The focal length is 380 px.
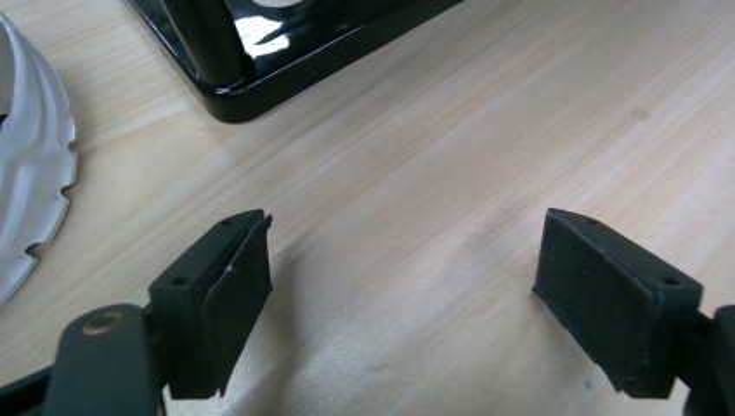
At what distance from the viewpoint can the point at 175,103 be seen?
0.14m

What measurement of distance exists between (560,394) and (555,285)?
32 mm

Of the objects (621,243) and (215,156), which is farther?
(215,156)

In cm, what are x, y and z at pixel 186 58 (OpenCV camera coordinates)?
(-6.4, -5.3, 13.1)

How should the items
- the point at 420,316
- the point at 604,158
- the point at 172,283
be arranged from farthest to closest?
1. the point at 604,158
2. the point at 420,316
3. the point at 172,283

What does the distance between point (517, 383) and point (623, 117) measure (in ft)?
0.33

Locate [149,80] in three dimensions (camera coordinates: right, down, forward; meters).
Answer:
(-0.085, -0.050, 0.145)

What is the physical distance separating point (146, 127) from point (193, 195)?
36mm

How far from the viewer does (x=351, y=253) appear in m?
0.11

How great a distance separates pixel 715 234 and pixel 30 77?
213 mm

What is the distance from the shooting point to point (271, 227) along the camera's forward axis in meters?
0.12

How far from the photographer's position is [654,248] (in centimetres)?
11.1

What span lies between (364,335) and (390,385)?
14 millimetres

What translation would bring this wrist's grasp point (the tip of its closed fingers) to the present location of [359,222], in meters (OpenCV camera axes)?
(-0.012, -0.003, 0.003)

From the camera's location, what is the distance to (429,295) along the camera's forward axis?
10.6 centimetres

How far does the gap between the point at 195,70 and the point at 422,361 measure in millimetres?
119

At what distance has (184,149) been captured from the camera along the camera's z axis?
130mm

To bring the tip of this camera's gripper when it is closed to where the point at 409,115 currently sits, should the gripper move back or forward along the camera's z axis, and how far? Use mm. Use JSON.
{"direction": "forward", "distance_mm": 22}

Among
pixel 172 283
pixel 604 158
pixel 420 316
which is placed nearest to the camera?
pixel 172 283

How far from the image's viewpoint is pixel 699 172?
0.401 feet

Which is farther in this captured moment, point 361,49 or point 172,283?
point 361,49

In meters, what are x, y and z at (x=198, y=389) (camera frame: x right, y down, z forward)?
(-0.029, 0.031, 0.064)

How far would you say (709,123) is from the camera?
131 millimetres

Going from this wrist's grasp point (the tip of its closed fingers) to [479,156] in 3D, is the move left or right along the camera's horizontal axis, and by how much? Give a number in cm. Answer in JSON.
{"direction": "right", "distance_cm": 2.8}

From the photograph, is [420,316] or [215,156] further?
[215,156]

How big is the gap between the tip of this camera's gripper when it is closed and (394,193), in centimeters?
1.4

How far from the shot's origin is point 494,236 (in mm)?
114
